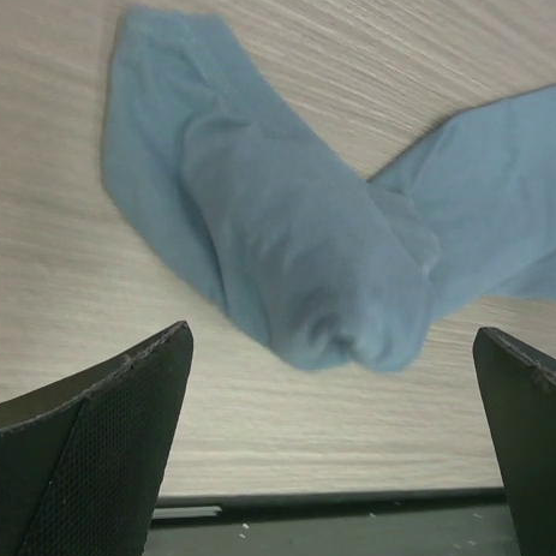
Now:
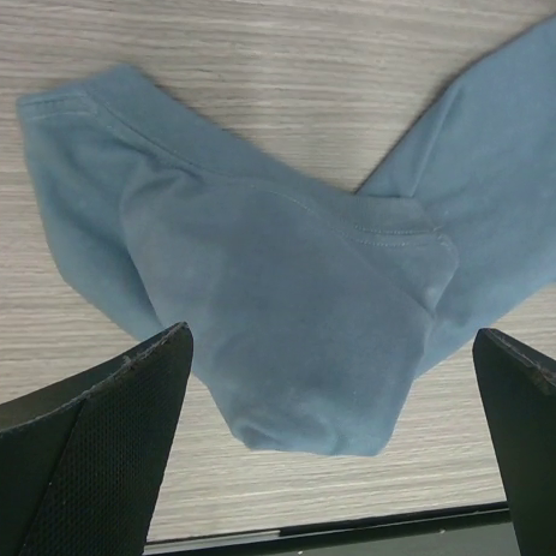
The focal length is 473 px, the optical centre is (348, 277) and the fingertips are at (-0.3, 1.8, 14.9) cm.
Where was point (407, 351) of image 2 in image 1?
[427, 299]
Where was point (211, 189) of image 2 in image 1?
[272, 143]
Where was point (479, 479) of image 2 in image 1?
[409, 465]
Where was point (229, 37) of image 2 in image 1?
[302, 30]
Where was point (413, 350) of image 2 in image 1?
[430, 300]
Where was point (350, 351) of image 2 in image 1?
[391, 283]
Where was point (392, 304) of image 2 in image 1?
[409, 262]
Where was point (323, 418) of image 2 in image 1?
[380, 324]
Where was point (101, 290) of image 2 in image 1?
[151, 204]
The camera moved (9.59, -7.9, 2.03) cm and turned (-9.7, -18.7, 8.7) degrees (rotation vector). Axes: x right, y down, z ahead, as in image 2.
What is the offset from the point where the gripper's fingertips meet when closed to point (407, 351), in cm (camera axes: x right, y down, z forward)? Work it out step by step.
In image 1: (427, 299)
Lens distortion: small
Corrected for the turn = (427, 299) rotated by (9.7, 18.7, -8.7) degrees = (599, 189)
Disparity in x = 599 - 407 = 192 px
Pixels from centre = 599 - 348 = 251 px
Depth = (focal length * move right - pixels from centre * move ahead) / disparity = (473 * 9.59 - 251 * 2.03) / 192 = (4536.07 - 509.53) / 192 = 4026.54 / 192 = 21.0 cm
Right of the camera = (x - centre x) * depth / focal length = (407 - 348) * 21.0 / 473 = 2.6 cm
Down from the camera = (y - centre y) * depth / focal length = (351 - 277) * 21.0 / 473 = 3.3 cm
Offset = (right, down, depth) - fingertips = (2.6, 3.3, 21.0) - (-0.3, 1.8, 14.9) = (2.9, 1.5, 6.1) cm
Would closing now pinch that exact spot? no
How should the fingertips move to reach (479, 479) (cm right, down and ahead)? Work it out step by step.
In image 1: (409, 465)
Lens distortion: small
Corrected for the turn = (409, 465) rotated by (9.7, 18.7, -8.7) degrees = (596, 368)
Disparity in x = 596 - 479 = 117 px
Pixels from centre = 596 - 348 = 248 px
Depth = (focal length * move right - pixels from centre * move ahead) / disparity = (473 * 9.59 - 248 * 2.03) / 117 = (4536.07 - 503.44) / 117 = 4032.63 / 117 = 34.5 cm
Right of the camera ~ 9.7 cm
Down from the camera ~ 14.9 cm
Offset = (right, down, depth) - fingertips = (9.7, 14.9, 34.5) - (-0.3, 1.8, 14.9) = (10.0, 13.1, 19.6) cm
Would closing now pinch that exact spot? no
